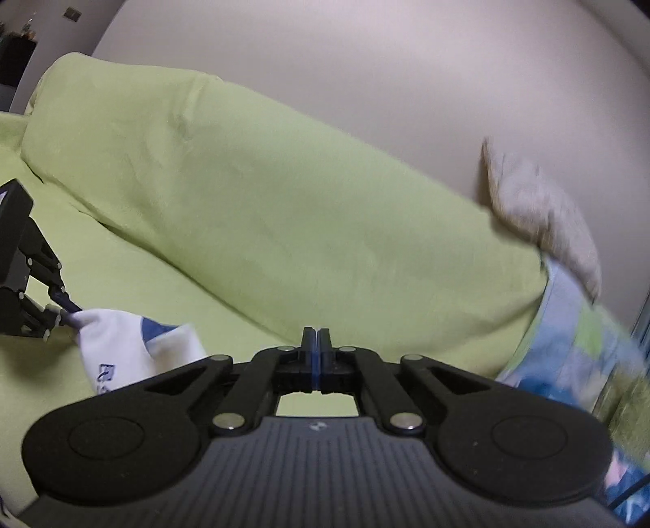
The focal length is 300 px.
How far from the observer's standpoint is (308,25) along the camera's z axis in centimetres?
78.3

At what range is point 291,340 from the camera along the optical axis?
60.3cm

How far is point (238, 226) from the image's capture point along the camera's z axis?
23.44 inches

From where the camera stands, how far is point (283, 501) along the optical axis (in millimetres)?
37

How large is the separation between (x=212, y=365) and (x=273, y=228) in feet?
1.682

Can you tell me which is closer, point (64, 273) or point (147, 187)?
point (64, 273)

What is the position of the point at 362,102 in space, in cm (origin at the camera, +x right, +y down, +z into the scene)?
(13.6, -46.4, 79.7)

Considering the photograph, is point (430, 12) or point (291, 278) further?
point (430, 12)

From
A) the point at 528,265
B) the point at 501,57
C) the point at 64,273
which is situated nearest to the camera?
the point at 64,273

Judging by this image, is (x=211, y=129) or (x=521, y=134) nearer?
(x=211, y=129)

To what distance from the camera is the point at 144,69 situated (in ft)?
2.146

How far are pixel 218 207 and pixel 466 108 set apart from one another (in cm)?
75.9

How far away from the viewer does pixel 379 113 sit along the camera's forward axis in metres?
0.795

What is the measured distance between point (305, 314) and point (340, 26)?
0.888 metres

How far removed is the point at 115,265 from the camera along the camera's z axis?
19.61 inches

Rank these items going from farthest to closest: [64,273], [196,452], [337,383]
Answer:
[64,273]
[337,383]
[196,452]

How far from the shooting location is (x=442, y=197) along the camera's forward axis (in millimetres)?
573

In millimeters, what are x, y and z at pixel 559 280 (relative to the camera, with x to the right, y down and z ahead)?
(543, 39, 521)

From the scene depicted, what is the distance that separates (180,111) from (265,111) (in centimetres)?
21.2

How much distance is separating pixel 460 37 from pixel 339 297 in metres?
0.931

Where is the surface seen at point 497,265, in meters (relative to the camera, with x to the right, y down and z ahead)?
(0.370, 0.005, 0.546)

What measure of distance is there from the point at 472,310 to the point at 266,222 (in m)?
0.446

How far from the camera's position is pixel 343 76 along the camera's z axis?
0.793 metres
